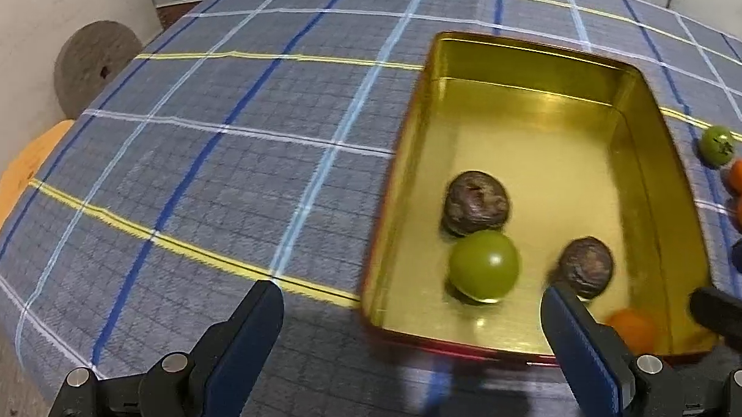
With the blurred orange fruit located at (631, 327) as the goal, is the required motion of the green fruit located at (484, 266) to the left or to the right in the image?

right

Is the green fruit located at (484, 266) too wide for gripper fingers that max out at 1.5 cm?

yes

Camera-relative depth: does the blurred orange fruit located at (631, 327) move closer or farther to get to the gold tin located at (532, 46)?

farther

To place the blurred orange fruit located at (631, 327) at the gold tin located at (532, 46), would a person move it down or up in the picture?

up

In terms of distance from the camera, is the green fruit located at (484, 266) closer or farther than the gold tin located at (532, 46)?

closer

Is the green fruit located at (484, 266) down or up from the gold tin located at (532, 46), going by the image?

down

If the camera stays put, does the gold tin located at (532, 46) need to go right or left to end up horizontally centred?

left

